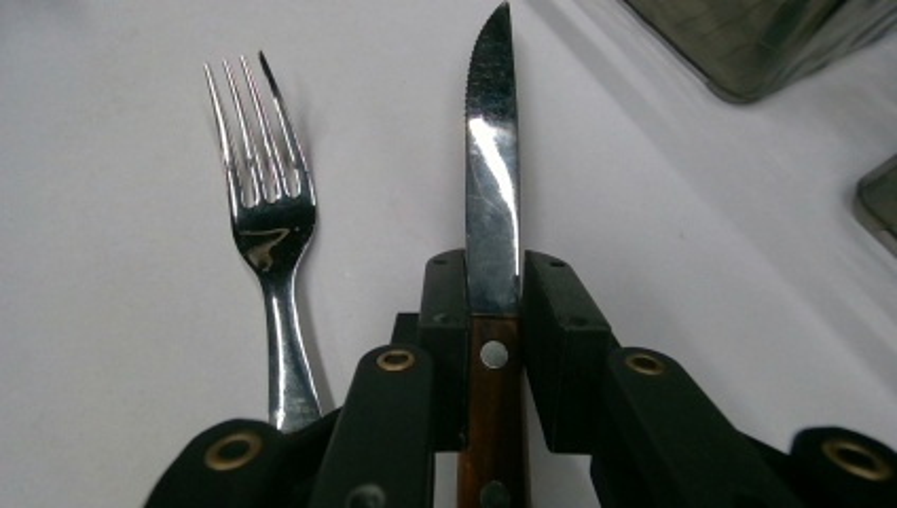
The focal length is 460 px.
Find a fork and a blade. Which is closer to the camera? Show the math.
Fork: pixel (269, 180), depth ~ 13.6 cm
Blade: pixel (493, 174), depth ~ 10.0 cm
Compare the depths: 10.0 < 13.6
Answer: blade
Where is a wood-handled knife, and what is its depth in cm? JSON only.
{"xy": [493, 458], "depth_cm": 7.8}
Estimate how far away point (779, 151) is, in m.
0.14
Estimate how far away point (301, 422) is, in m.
0.10
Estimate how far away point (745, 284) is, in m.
0.12
